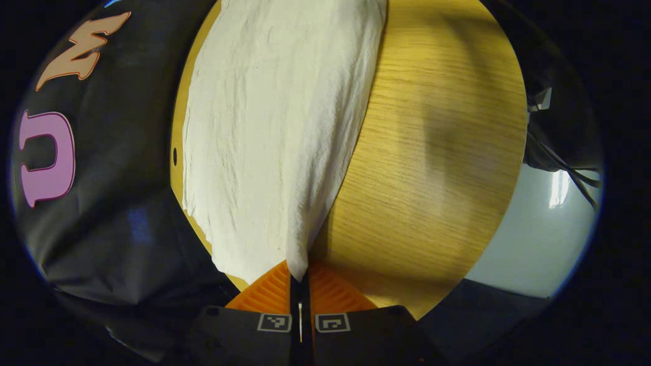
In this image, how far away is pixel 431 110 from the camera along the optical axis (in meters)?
0.075

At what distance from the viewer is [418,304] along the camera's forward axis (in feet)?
0.287

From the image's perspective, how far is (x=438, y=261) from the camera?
0.268 feet

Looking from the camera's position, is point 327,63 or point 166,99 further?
point 166,99

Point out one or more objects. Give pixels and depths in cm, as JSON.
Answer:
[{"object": "white trousers", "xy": [279, 118], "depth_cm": 13.3}, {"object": "wooden table", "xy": [441, 137], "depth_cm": 7.6}]

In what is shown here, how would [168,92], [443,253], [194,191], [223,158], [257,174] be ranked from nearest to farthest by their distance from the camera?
[443,253], [257,174], [223,158], [194,191], [168,92]

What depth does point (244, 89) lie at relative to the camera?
157 millimetres

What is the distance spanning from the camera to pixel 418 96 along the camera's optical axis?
7.7cm

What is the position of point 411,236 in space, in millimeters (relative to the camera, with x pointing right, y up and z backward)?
(44, -30, -91)

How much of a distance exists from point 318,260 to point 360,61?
14.2cm

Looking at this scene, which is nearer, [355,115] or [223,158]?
[355,115]

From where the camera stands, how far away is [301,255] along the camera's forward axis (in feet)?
0.378

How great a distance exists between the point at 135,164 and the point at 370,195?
0.680 metres

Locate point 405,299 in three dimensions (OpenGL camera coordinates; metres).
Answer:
(0.050, -0.079, -0.093)

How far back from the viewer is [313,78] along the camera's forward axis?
0.109m

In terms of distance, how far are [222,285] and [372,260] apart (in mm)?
718

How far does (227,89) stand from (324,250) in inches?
8.07

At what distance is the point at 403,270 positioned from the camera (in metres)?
0.094
